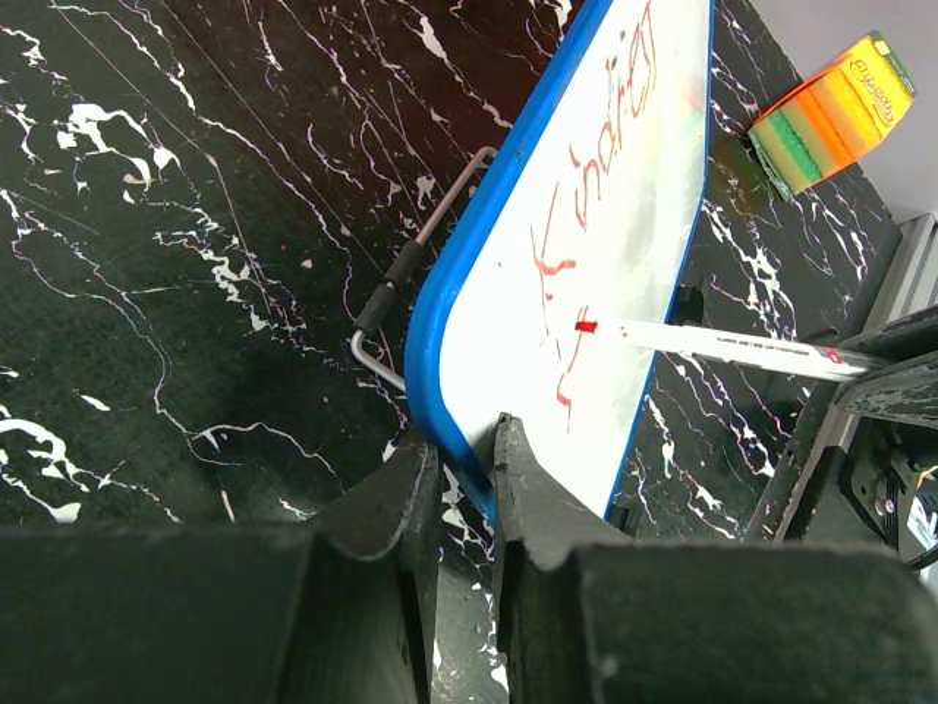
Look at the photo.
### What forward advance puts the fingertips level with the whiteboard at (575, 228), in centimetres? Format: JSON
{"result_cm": 5.5}

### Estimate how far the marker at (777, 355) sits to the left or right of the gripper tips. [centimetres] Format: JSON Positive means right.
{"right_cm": 9.9}

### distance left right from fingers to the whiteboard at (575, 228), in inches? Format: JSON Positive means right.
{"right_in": 1.3}

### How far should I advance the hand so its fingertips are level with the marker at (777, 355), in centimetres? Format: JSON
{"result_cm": 3.6}

